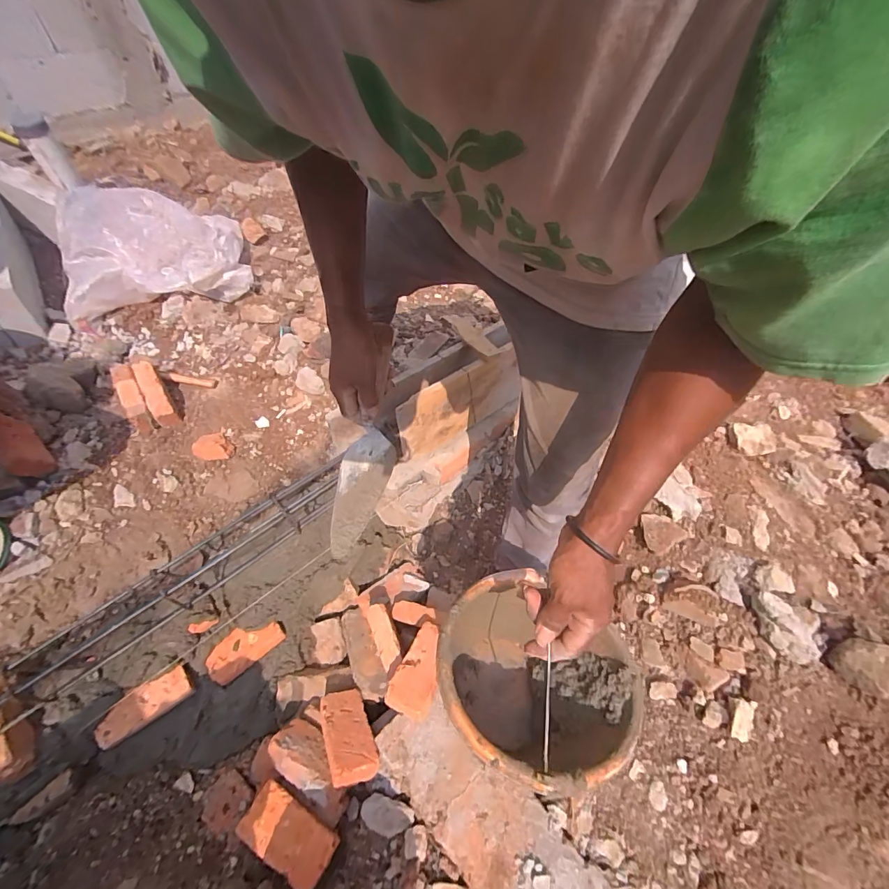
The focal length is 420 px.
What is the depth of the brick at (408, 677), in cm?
79.1
